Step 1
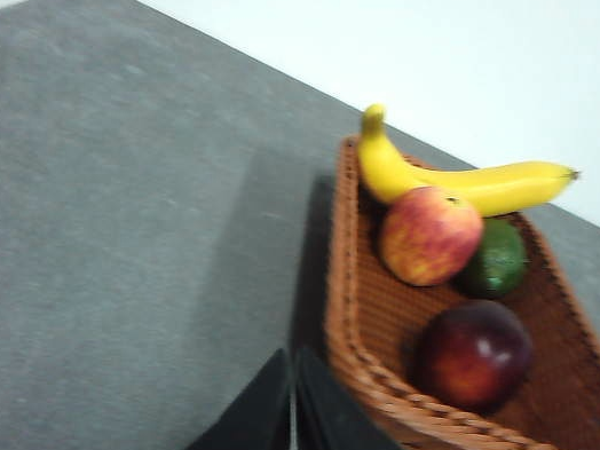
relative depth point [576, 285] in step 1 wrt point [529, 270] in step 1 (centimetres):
15.6
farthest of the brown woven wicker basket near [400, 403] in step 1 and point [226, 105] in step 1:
point [226, 105] in step 1
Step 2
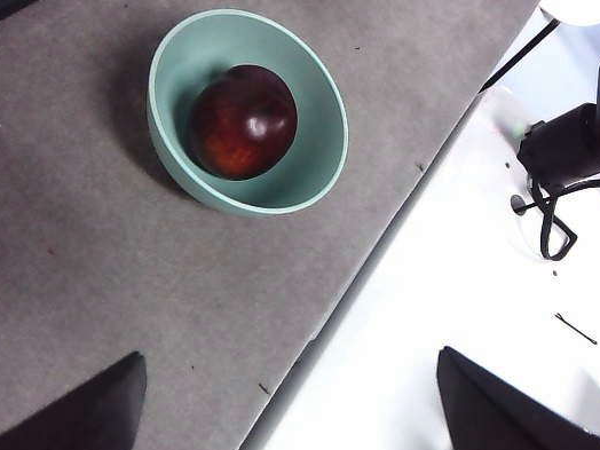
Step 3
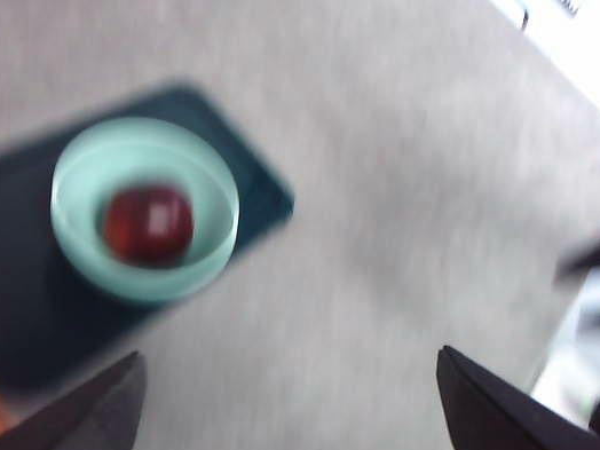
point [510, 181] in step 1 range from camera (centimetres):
42.9
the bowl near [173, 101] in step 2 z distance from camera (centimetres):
31.5
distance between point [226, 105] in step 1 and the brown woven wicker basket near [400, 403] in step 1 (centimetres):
39.5
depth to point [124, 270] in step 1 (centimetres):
29.2
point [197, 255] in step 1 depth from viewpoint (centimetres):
33.0
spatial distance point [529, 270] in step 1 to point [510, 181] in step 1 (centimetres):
7.4
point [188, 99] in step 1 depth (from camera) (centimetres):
51.0
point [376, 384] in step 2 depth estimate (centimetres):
34.4
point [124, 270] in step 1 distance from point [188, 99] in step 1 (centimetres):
26.5
